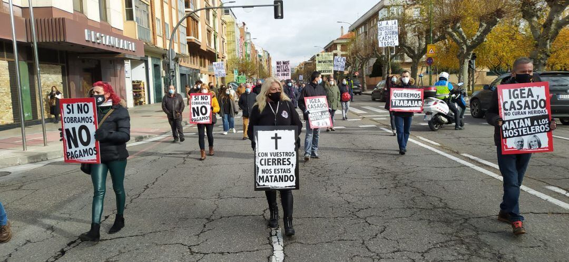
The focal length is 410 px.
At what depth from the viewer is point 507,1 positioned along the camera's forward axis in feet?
76.1

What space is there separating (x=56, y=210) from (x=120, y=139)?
1959 millimetres

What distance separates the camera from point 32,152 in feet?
32.6

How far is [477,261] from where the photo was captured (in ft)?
11.5

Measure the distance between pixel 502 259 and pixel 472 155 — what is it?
5317 millimetres

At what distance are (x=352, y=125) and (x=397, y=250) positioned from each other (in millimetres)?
11321

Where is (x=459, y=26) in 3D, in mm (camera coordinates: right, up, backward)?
(11731, 7003, -27703)

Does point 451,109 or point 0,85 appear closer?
point 451,109

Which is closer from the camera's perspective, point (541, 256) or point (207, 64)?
point (541, 256)

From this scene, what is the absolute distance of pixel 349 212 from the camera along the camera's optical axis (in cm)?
494

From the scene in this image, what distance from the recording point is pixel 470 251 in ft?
12.2

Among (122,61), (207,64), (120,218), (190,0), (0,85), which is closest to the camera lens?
(120,218)

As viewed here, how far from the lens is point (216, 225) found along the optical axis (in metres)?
4.59

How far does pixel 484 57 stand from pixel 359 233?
4391cm

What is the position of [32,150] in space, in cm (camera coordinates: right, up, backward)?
(-626, -49, -1027)

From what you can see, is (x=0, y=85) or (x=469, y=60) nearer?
(x=0, y=85)

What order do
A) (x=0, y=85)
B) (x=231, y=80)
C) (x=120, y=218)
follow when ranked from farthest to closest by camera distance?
(x=231, y=80) → (x=0, y=85) → (x=120, y=218)

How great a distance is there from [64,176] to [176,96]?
4.75m

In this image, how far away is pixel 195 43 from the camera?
40.3m

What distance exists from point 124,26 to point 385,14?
4498 cm

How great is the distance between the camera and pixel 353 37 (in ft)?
201

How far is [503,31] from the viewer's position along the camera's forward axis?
40344 millimetres

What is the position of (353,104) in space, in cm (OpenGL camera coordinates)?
(467, 179, -2791)
